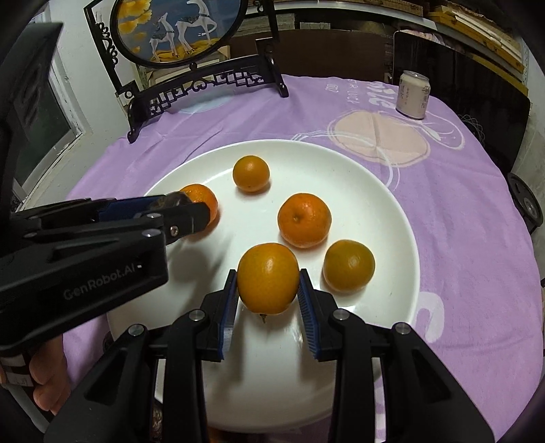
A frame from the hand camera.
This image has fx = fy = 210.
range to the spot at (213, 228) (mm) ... 193
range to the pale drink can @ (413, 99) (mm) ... 270
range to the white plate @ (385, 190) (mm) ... 158
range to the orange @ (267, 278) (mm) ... 99
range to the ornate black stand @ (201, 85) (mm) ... 405
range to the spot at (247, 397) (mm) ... 104
